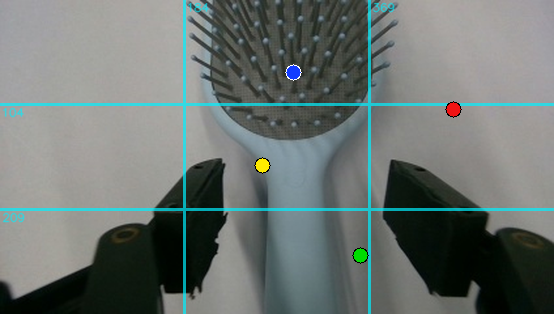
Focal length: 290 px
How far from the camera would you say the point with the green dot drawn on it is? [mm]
113 mm
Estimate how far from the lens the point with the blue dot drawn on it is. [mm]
101 mm
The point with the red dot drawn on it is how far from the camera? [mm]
121 mm
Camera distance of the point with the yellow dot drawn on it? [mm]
105 mm
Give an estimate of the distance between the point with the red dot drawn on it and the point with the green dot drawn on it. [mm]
74 mm
